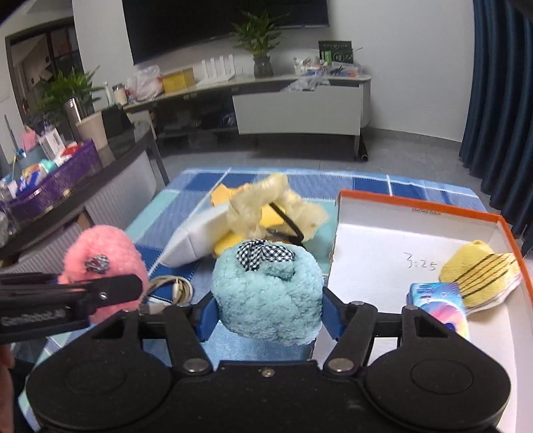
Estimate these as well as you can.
(1) Do you know how wide the fluffy teal scrunchie at pixel (268, 293) is? Reply in plain English.
Solution: To grasp the fluffy teal scrunchie at pixel (268, 293), the gripper must open about 5.6 cm.
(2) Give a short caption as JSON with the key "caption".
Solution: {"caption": "Black gripper holding a crumpled ball over a cluttered table"}
(3) Which is nearer in depth, the fluffy teal scrunchie at pixel (268, 293) or the small colourful packet at pixel (439, 303)? Reply in plain English.
Solution: Comparing the fluffy teal scrunchie at pixel (268, 293) with the small colourful packet at pixel (439, 303), the nearer to the camera is the fluffy teal scrunchie.
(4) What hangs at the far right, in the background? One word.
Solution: Curtain
(5) Work out how far the orange-rimmed white box at pixel (416, 233) is from the camera's viewpoint. Reply in plain English.
Solution: From the look of it, the orange-rimmed white box at pixel (416, 233) is 27.2 cm from the camera.
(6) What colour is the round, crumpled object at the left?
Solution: Pink
